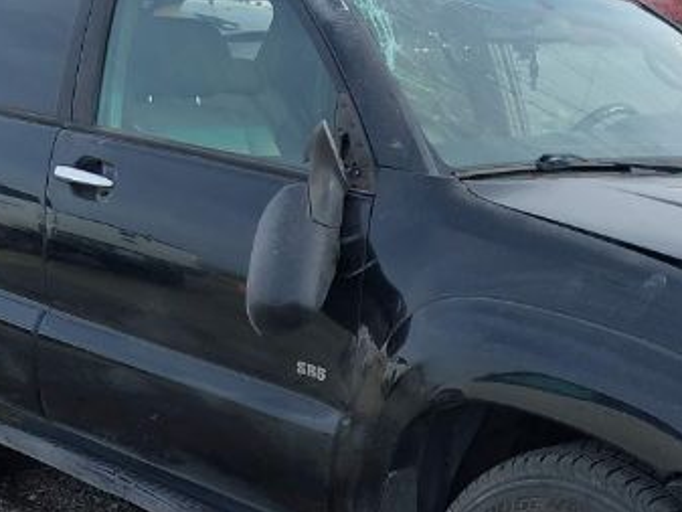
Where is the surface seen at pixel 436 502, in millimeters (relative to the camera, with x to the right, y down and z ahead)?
(203, 534, 2814)

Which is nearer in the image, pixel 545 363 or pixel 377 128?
pixel 545 363

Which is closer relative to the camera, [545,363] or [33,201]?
[545,363]

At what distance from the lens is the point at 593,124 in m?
3.35

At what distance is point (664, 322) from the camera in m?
2.30

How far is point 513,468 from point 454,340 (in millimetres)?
277

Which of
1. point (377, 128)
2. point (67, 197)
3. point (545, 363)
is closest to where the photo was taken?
point (545, 363)

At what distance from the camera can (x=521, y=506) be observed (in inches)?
97.2

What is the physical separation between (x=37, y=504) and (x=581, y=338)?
2726 mm

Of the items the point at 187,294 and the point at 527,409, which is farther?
the point at 187,294

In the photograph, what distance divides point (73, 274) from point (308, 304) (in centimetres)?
103

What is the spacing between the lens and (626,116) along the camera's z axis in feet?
11.4

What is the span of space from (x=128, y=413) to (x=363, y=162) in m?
1.02

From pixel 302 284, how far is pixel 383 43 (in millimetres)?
686

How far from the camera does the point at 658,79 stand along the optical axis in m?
3.74

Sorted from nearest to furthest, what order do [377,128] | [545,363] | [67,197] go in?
1. [545,363]
2. [377,128]
3. [67,197]

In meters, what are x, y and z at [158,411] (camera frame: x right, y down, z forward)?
(-0.45, 0.39, 3.36)

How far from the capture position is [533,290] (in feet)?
8.23

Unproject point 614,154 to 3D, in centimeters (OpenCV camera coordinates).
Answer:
(68, -25, 325)

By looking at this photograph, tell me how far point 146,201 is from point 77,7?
0.77 meters

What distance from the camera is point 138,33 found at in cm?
365

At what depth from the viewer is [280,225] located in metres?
2.77

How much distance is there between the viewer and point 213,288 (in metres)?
3.14
